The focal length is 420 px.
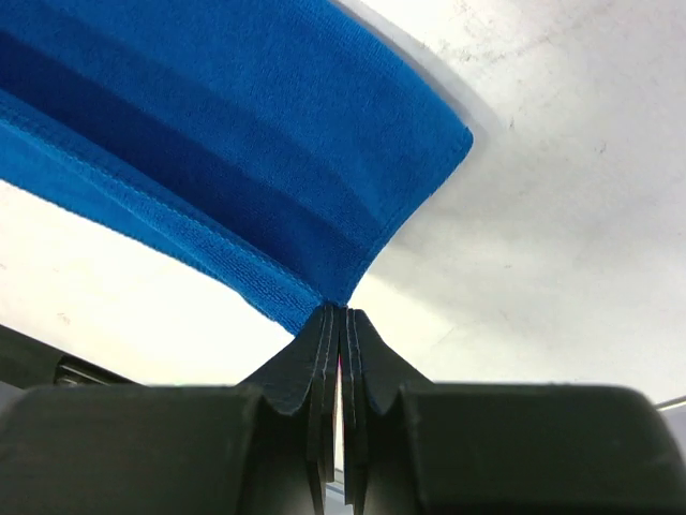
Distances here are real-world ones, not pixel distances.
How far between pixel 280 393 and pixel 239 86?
0.12m

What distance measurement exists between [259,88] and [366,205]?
0.06 m

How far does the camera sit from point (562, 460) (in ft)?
0.10

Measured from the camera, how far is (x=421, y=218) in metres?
0.18

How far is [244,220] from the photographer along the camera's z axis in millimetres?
186

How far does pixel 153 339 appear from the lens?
0.30 meters

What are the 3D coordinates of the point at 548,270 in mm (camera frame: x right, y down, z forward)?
(92, 7, 187)

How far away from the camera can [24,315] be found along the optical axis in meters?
0.32

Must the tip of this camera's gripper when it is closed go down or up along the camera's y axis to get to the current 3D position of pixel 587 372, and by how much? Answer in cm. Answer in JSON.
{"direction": "down", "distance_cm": 4.6}

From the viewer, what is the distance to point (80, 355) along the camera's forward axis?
0.35m

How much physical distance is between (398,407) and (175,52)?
153 mm

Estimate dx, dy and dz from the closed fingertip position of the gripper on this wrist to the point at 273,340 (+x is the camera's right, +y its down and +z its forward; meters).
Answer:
(-0.040, 0.036, 0.123)

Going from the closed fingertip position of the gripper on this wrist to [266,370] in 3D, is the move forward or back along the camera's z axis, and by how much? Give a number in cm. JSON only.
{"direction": "back", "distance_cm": 6.2}

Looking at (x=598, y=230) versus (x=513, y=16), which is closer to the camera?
(x=513, y=16)

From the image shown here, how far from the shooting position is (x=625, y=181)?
0.494ft

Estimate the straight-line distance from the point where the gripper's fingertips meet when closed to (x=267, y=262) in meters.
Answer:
0.05

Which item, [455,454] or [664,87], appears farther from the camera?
[664,87]

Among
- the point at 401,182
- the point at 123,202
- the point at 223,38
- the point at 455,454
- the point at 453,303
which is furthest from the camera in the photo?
the point at 453,303

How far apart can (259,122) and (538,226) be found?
4.67 inches

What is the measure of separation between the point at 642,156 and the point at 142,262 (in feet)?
0.79

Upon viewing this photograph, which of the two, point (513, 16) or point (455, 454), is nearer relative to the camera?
point (455, 454)

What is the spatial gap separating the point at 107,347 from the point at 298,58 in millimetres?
286

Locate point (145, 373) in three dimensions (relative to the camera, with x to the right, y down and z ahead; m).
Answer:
(-0.164, 0.099, 0.351)

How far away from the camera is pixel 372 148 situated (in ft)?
0.52

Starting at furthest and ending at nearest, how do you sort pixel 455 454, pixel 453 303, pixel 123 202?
1. pixel 453 303
2. pixel 123 202
3. pixel 455 454

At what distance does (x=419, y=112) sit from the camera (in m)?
0.15

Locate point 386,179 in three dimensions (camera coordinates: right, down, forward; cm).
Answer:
(1.8, -3.0, 16.6)
